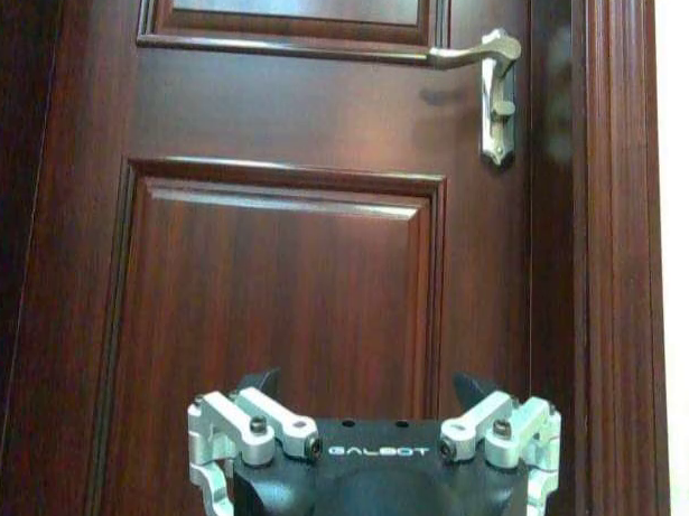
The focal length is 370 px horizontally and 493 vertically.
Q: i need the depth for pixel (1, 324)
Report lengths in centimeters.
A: 46.9cm
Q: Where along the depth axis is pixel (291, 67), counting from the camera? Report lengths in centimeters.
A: 52.5cm
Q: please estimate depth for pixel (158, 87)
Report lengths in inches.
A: 20.7in
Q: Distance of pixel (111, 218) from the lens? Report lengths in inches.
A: 19.9in
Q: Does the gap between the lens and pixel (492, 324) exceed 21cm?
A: yes
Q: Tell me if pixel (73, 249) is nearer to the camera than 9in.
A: no
